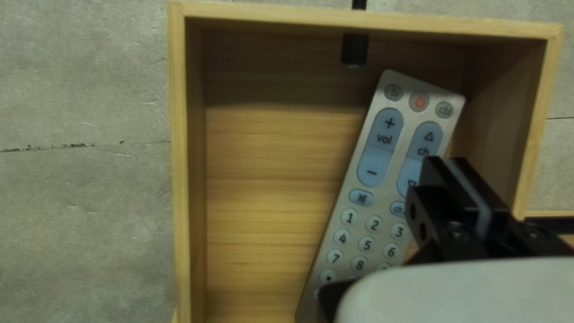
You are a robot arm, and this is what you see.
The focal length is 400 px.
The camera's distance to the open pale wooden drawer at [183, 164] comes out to 161 millimetres.
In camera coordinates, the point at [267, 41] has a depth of 207 millimetres.
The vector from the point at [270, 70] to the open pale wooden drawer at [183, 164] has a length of 79 millimetres.
